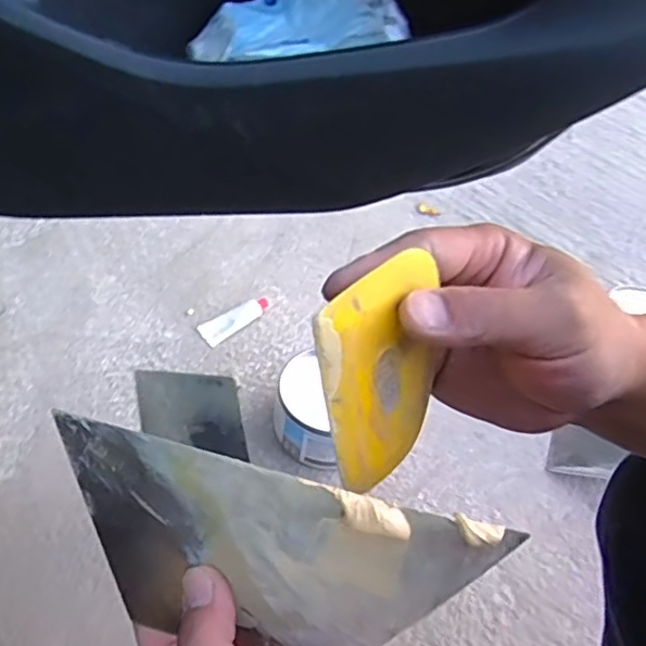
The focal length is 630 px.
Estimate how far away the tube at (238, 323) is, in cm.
105.4
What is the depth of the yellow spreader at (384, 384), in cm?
25.5
